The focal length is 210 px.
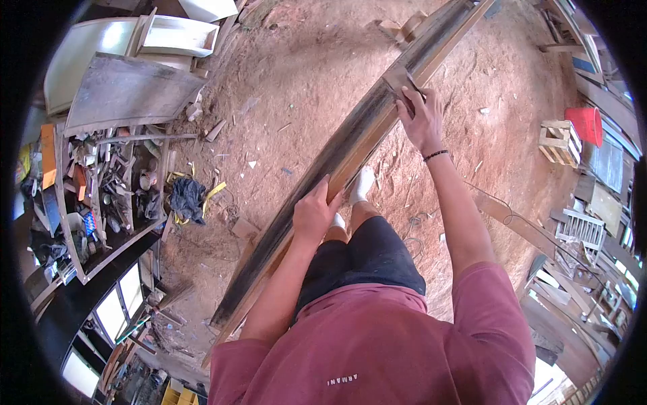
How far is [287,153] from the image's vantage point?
121.5 centimetres

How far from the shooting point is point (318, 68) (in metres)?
1.038

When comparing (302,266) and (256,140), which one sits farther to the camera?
(256,140)

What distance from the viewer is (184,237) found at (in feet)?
4.427

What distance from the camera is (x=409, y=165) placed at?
1.252 metres

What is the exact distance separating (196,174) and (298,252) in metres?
1.206

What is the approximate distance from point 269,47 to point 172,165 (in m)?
1.033

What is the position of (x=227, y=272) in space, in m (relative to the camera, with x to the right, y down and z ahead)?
(-0.841, 0.513, 1.470)

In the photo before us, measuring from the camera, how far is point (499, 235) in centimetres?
144.3

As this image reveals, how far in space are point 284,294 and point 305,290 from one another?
0.198 meters

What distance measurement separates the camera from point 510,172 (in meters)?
1.257

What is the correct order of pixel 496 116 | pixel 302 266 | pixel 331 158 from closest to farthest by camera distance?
pixel 302 266, pixel 331 158, pixel 496 116

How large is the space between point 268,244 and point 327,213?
0.243 m

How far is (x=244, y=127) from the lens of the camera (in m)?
1.121

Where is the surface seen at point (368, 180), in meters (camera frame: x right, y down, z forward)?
(0.221, -0.169, 1.237)

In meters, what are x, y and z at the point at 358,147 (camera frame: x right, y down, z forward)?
(0.059, -0.138, 0.450)

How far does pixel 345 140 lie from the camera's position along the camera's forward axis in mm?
516

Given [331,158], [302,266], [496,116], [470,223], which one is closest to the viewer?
[470,223]

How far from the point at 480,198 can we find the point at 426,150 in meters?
1.264

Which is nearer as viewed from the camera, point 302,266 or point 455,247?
point 455,247

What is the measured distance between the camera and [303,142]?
1184mm

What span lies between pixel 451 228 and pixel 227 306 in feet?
2.586
